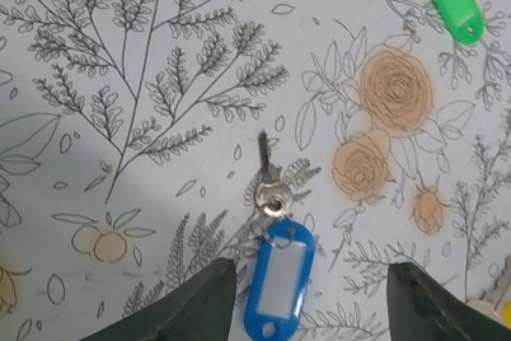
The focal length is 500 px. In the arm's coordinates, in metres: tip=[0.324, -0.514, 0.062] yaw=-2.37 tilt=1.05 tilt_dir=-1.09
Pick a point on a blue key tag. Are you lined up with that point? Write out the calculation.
Blue key tag: pixel (287, 242)
Going straight down, the gripper lands at: (258, 270)
Offset right in the image ≈ 0.013 m
Offset up in the image ≈ 0.011 m
Image right, in the arm's axes = (cos(yaw), sin(yaw)) = (cos(-2.37), sin(-2.37)) = (-0.717, -0.697)
Image up, in the arm's axes = (-sin(yaw), cos(yaw)) = (0.697, -0.717)
Move = offset right * image right + offset up * image up = 0.013 * (-0.717, -0.697) + 0.011 * (0.697, -0.717) = (-0.002, -0.017) m
New position = tip + move = (0.324, -0.514) + (-0.002, -0.017) = (0.322, -0.531) m
Distance to move = sqrt((-0.002)^2 + (-0.017)^2) = 0.017 m
Lined up (within 0.02 m)? 0.017 < 0.02, so yes
